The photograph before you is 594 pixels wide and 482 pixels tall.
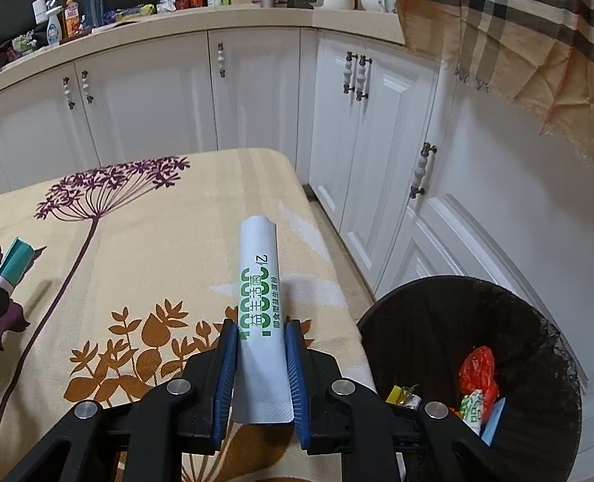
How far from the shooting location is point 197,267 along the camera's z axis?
0.184 m

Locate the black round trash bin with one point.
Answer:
(524, 469)

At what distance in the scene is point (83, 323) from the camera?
145 millimetres

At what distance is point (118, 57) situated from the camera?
0.691 meters

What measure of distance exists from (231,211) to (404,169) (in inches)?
19.25

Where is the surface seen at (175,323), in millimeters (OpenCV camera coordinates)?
(-66, 45, 153)

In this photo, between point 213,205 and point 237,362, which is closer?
point 237,362

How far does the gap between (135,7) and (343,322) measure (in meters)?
1.563

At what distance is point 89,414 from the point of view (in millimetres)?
55

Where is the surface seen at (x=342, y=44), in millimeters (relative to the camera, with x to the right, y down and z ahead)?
(141, -541, 711)

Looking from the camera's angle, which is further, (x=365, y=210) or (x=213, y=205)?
(x=365, y=210)

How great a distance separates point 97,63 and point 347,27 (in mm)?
737

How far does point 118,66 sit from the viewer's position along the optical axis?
71.1cm

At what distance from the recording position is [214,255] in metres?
0.193

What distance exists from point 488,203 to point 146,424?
49.6 cm

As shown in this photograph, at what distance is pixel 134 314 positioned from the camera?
0.154 m

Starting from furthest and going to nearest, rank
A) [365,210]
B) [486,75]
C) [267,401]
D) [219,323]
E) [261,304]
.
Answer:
[365,210], [486,75], [219,323], [261,304], [267,401]

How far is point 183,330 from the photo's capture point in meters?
0.150
